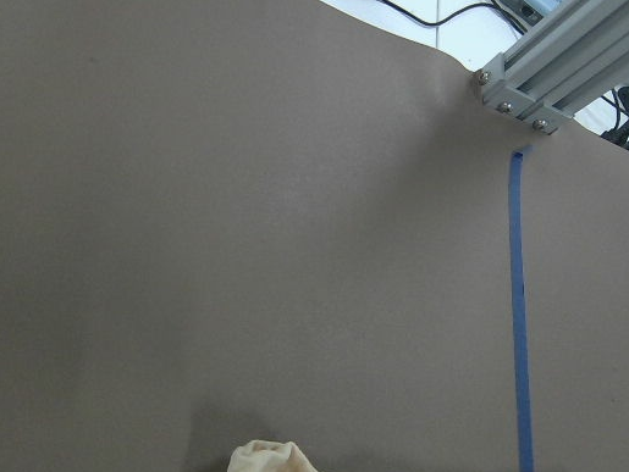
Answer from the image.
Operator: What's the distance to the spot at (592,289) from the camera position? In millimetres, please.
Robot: ~393 millimeters
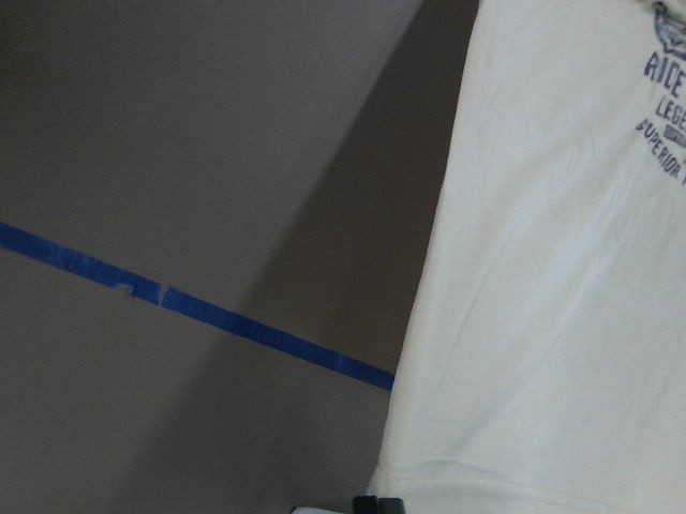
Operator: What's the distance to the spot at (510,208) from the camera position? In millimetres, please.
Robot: ~248 millimeters
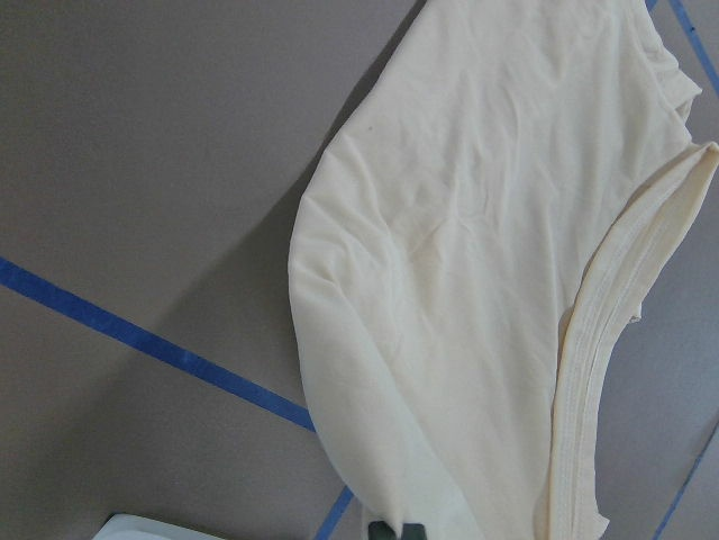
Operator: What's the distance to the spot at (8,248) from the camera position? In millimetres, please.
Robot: ~221 millimeters
